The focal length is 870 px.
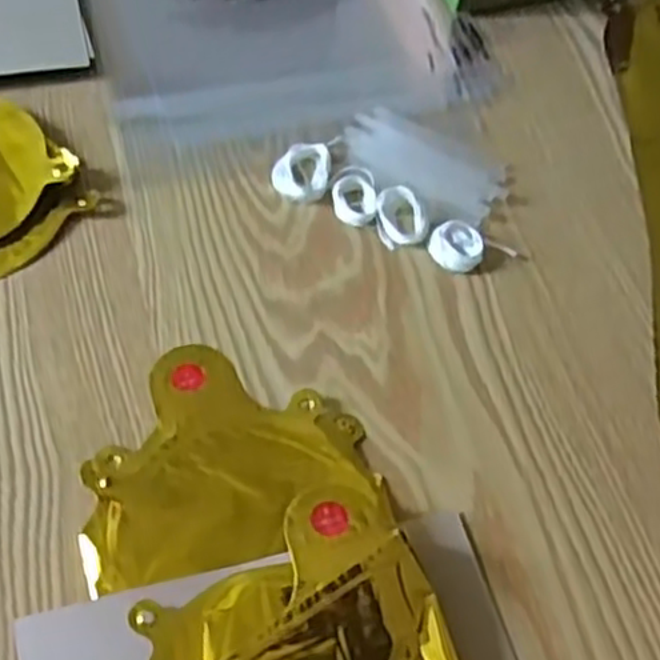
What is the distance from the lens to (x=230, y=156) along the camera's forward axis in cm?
49.5

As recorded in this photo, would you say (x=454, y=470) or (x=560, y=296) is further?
(x=560, y=296)

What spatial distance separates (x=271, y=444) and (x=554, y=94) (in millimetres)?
291

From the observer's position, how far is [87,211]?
1.506ft

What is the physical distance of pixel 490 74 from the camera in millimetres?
549

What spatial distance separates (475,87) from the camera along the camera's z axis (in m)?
0.541

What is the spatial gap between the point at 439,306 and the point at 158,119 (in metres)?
0.195

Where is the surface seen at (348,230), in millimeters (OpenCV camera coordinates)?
(9, -50, 471)

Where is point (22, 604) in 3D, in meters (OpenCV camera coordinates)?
(-0.127, 0.113, 0.337)

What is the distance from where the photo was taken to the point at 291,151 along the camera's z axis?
49.5 centimetres

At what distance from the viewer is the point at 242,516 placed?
369mm

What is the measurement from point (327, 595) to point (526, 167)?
279 millimetres

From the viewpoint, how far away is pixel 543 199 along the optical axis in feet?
1.627

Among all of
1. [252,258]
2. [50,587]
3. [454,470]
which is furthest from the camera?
[252,258]

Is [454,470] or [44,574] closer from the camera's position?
[44,574]

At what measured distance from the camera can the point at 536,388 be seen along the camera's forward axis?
16.68 inches

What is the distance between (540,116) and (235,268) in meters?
0.208

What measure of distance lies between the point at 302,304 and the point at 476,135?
0.156m

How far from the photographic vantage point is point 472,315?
0.445m

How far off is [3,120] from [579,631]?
0.390 meters

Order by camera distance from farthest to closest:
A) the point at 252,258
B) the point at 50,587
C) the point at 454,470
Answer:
the point at 252,258 > the point at 454,470 > the point at 50,587

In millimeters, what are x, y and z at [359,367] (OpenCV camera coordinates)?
(14, 19, 420)

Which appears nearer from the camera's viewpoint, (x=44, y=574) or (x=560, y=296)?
(x=44, y=574)
